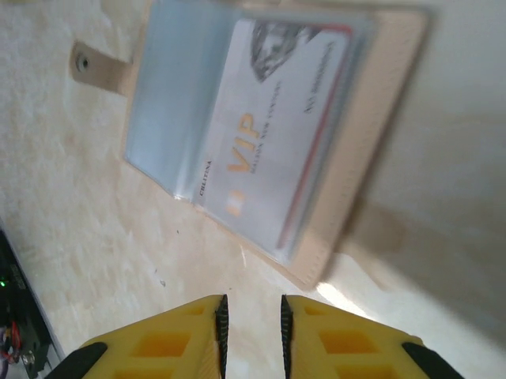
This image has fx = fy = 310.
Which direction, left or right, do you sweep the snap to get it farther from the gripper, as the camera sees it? left
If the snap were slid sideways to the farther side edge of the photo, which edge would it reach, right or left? right
